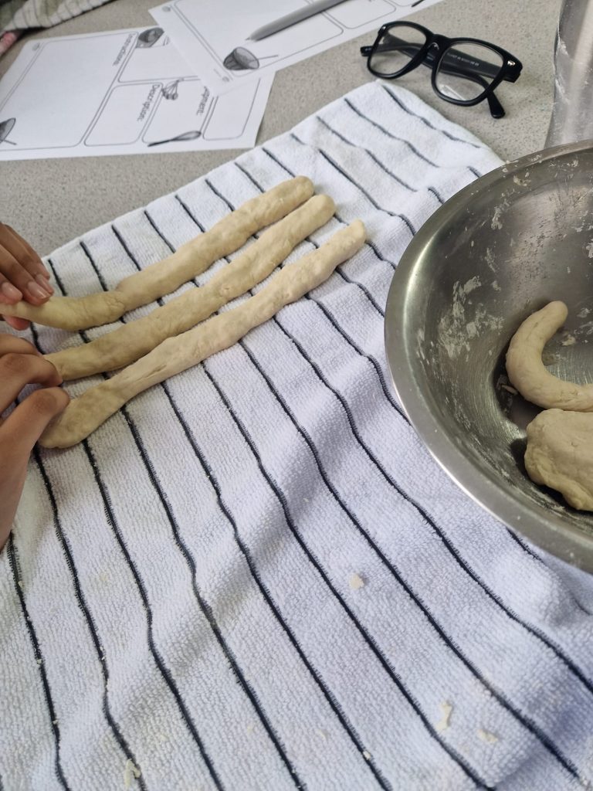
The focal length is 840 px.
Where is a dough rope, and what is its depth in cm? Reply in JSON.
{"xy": [201, 338], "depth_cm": 57.1}
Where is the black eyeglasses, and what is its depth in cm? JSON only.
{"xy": [446, 63], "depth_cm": 71.7}
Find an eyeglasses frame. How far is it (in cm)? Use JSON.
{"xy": [442, 47], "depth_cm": 71.1}
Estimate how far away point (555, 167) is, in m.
0.49
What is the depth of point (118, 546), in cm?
50.4
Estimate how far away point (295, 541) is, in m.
0.49
